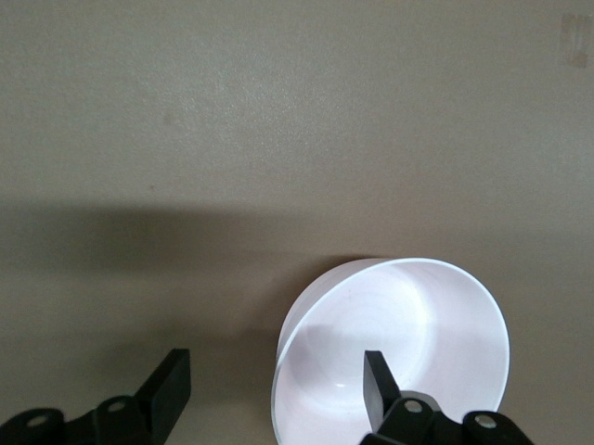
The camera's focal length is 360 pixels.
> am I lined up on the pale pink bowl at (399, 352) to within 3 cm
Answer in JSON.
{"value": false}
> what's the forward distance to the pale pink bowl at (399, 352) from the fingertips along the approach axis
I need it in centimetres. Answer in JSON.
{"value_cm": 4.7}
